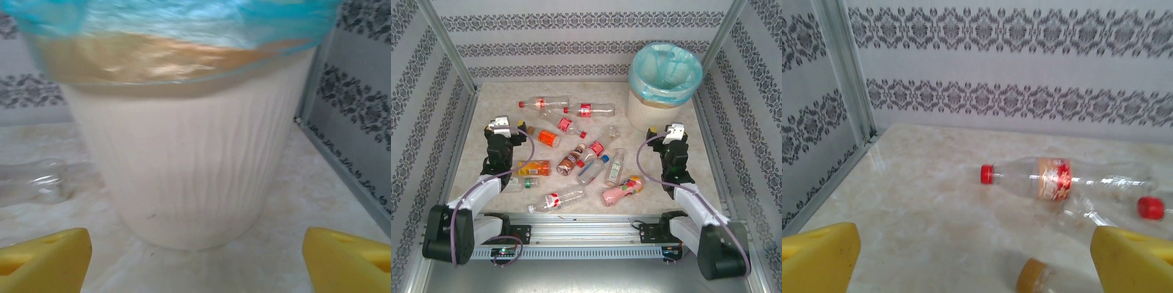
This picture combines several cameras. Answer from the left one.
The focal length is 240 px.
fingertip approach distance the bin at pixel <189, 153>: 83 mm
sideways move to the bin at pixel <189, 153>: left by 4 mm
